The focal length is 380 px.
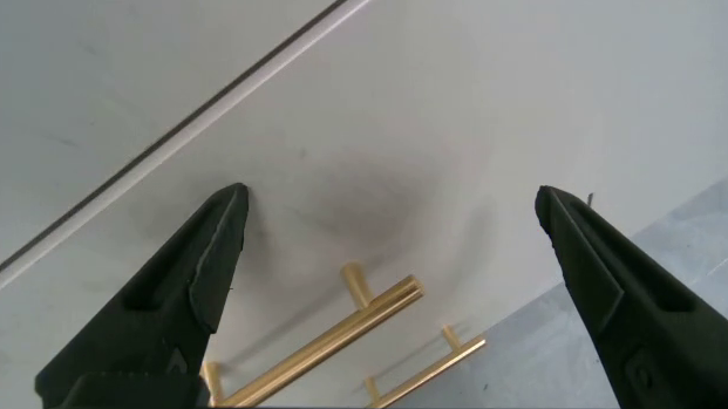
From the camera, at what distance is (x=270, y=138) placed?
0.443 feet

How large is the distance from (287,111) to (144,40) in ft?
0.150

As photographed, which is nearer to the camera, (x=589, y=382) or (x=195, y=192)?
(x=195, y=192)

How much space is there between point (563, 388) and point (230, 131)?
0.561m

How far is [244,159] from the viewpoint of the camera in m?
0.137

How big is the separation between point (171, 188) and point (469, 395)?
0.554 meters

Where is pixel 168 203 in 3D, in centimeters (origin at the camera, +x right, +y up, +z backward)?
(-7.0, 0.0, -13.6)

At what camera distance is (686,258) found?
19.90 inches

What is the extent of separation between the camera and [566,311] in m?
0.540

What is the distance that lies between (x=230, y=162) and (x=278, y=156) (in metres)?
0.017

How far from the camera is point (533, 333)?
0.548 metres

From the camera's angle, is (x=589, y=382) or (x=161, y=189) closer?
(x=161, y=189)

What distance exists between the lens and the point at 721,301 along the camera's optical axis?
47.1cm

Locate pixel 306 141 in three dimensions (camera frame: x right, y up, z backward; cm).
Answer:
(-2.1, 2.3, -14.1)

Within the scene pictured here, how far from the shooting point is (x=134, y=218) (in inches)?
5.30

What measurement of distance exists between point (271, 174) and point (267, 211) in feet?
0.060

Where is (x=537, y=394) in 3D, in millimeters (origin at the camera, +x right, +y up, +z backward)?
(237, -260, -516)

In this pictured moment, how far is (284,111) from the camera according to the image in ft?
0.426

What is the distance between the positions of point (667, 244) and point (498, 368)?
11.49 inches

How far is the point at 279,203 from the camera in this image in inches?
6.13
